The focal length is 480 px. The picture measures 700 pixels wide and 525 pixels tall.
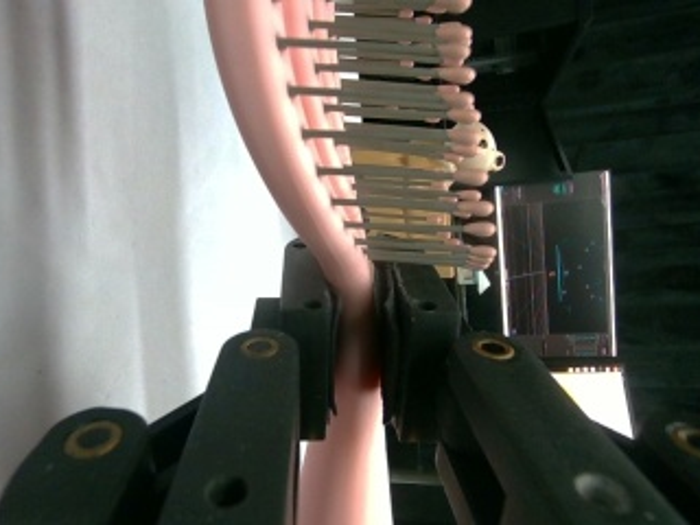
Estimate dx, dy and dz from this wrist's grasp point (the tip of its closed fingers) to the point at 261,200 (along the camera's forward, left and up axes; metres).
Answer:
(0.095, 0.039, 0.036)

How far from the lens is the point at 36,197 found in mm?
93

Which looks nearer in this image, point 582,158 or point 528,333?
point 528,333

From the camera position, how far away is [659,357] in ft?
6.978

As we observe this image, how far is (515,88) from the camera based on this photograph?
2.054m

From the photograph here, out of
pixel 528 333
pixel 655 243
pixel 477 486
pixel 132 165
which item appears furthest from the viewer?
pixel 655 243

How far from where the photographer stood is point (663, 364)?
6.977ft

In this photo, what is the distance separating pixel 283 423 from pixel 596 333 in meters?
1.831

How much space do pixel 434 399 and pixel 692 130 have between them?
8.452 ft

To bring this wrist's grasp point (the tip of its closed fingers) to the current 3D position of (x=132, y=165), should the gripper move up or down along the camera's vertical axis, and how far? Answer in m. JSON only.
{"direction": "up", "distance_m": 0.035}

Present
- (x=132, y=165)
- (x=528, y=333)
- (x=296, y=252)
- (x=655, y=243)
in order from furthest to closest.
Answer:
1. (x=655, y=243)
2. (x=528, y=333)
3. (x=132, y=165)
4. (x=296, y=252)

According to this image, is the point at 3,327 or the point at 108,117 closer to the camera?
the point at 3,327

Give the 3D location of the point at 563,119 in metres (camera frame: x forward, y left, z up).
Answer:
(2.169, -0.934, 0.632)

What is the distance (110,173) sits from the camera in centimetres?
11.5

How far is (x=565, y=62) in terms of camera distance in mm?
1853

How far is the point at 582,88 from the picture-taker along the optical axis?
2.163 metres

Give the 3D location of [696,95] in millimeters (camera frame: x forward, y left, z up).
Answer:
(2133, -1465, 710)

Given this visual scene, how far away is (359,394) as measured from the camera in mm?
92

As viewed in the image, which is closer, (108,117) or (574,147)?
(108,117)

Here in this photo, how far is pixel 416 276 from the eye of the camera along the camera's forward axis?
9.3cm

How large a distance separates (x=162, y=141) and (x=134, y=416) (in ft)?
0.330

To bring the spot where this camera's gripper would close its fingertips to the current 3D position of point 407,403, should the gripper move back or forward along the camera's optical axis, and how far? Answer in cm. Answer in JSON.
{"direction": "back", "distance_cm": 2.8}

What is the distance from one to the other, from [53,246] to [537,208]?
5.620ft

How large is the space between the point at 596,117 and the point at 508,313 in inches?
42.98

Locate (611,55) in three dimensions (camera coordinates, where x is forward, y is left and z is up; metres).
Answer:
(2.153, -1.130, 0.899)

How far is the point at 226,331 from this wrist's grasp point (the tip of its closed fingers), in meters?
0.074

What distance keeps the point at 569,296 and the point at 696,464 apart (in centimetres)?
175.5
